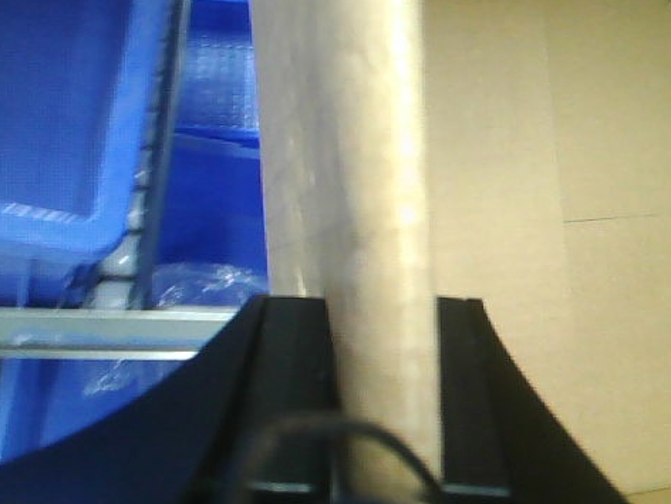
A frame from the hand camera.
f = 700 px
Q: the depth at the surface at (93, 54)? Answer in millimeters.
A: Approx. 543 millimeters.
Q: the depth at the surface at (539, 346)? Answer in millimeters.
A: Approx. 334 millimeters.
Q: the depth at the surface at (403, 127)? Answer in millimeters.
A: Approx. 87 millimeters.
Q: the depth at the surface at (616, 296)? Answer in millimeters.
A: Approx. 343 millimeters.
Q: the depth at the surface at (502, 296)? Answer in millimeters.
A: Approx. 331 millimeters.
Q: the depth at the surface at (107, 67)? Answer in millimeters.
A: Approx. 536 millimeters.
